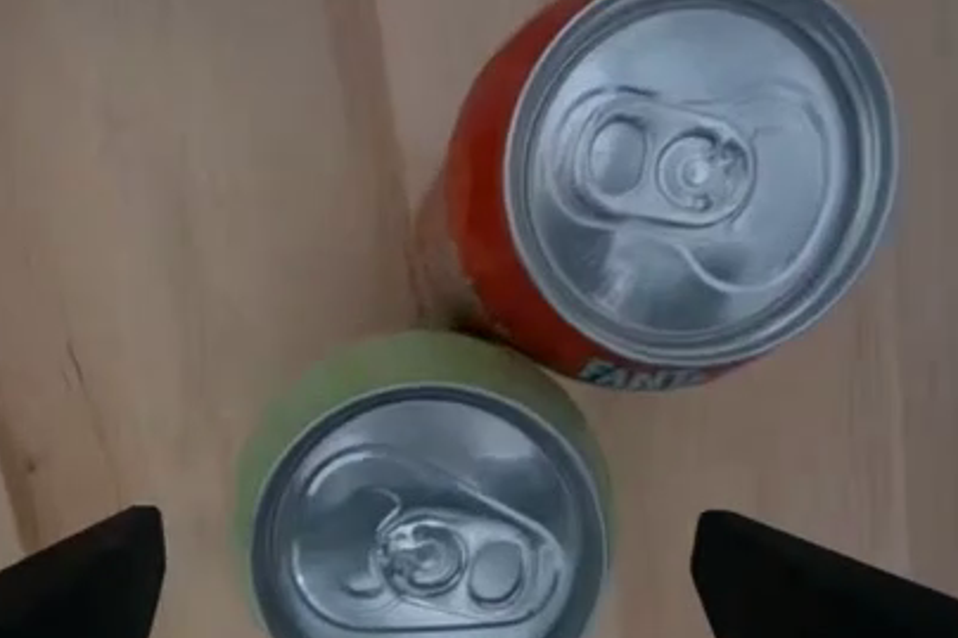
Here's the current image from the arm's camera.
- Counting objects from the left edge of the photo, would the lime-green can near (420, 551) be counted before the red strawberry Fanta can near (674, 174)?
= yes
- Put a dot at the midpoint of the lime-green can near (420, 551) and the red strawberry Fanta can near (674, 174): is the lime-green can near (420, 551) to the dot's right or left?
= left
